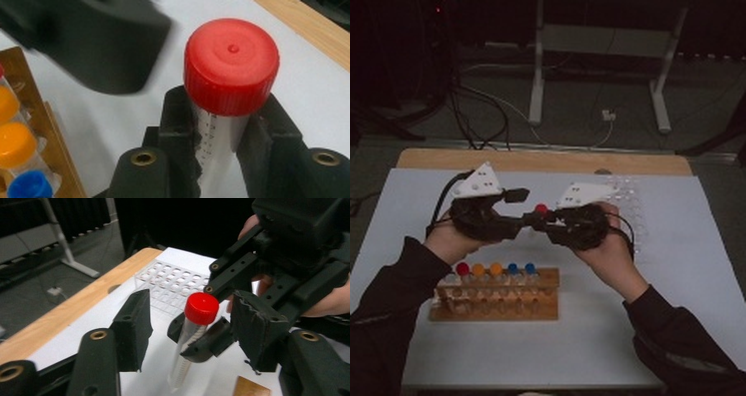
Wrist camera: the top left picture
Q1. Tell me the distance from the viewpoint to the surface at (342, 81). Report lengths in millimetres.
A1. Estimated at 354 millimetres.

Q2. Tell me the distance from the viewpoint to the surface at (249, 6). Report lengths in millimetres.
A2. Estimated at 461 millimetres.

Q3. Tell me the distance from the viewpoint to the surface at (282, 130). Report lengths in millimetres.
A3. Estimated at 72 millimetres.

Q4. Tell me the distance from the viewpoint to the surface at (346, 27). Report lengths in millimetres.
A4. Estimated at 1477 millimetres.

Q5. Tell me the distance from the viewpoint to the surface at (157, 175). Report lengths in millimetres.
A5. Estimated at 64 millimetres.

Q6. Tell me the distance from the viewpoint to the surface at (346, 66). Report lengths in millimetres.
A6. Estimated at 400 millimetres.

